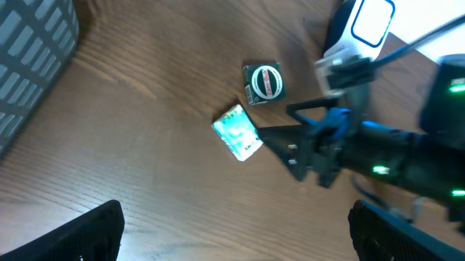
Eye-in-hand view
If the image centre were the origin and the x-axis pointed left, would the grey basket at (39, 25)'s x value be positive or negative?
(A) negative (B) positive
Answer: (B)
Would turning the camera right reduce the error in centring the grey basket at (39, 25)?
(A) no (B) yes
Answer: (A)
